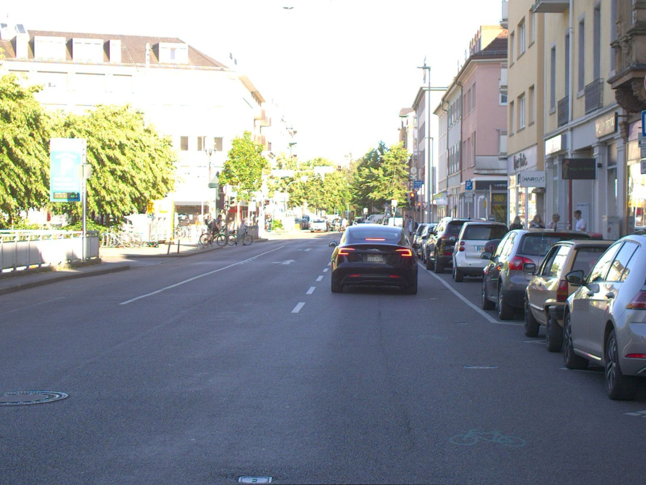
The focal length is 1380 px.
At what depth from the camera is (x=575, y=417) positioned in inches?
423

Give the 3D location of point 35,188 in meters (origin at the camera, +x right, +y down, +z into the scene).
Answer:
(-12.34, -2.31, 59.35)

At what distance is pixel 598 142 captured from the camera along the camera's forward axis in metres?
43.8

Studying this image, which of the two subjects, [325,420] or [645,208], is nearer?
[325,420]

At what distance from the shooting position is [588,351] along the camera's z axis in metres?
14.0

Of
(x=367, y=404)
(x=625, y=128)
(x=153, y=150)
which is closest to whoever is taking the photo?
(x=367, y=404)

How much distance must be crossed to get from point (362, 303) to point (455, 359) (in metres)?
9.25

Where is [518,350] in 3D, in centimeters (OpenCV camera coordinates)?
(230, 126, 1626)

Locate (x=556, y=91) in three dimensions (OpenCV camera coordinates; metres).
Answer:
(8.98, -5.79, 53.27)

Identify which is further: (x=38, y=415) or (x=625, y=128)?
(x=625, y=128)

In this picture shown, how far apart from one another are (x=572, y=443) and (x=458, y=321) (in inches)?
429

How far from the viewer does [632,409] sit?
1124cm

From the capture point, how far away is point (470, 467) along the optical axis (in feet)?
27.9

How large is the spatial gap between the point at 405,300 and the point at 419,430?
15637 mm

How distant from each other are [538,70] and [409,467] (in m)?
50.6

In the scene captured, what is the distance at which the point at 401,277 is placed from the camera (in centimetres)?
2849

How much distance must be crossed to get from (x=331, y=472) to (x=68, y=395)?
12.7 feet

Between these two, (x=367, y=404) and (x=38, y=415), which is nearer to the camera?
(x=38, y=415)

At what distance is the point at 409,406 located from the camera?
11156 mm

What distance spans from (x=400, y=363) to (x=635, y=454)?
18.1 feet

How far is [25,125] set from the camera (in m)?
55.3

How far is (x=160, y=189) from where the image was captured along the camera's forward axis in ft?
241

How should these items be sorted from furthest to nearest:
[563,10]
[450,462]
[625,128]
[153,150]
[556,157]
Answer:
[153,150] → [556,157] → [563,10] → [625,128] → [450,462]
